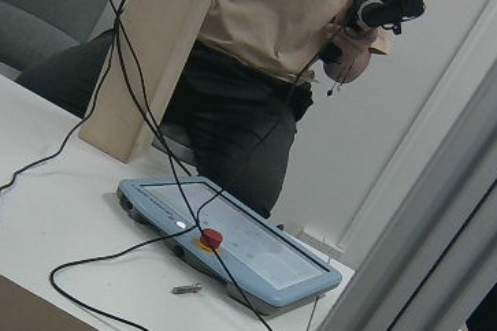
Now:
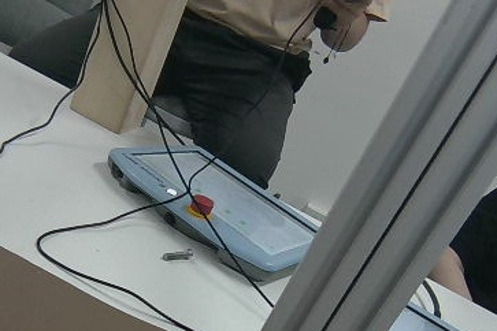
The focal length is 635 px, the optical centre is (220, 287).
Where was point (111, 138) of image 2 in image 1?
[119, 168]
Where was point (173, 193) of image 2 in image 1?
[182, 226]
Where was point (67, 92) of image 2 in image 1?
[78, 122]
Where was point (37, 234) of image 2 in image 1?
[50, 268]
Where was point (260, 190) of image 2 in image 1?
[265, 222]
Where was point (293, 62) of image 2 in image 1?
[297, 93]
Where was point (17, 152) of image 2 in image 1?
[28, 182]
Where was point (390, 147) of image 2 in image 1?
[421, 211]
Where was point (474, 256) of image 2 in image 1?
hidden
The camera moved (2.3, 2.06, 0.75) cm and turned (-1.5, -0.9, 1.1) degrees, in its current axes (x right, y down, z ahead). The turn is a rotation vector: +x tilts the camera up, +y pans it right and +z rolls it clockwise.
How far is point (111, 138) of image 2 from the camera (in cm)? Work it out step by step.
Same point in image 1: (119, 168)
Lens distortion: small
With the camera's turn undone = (119, 168) rotated by (1.5, 0.9, -1.1) degrees = (126, 153)
Shift in x = 126 − 111 = 15 px
Pixels from centre = 126 − 220 = -94 px
Depth = (focal length × move right − pixels from centre × move ahead) ÷ shift = (635 × 2.3 − (-94) × 0.75) ÷ 15 = (1460.5 − (-70.5)) ÷ 15 = 1531 ÷ 15 = 102.1 cm
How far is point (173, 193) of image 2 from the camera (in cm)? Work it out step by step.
Same point in image 1: (182, 226)
Lens distortion: small
With the camera's turn undone = (182, 226) rotated by (1.5, 0.9, -1.1) degrees = (191, 210)
Shift in x = 191 − 173 = 18 px
Pixels from centre = 191 − 220 = -29 px
Depth = (focal length × move right − pixels from centre × move ahead) ÷ shift = (635 × 2.3 − (-29) × 0.75) ÷ 18 = (1460.5 − (-21.75)) ÷ 18 = 1482.25 ÷ 18 = 82.3 cm
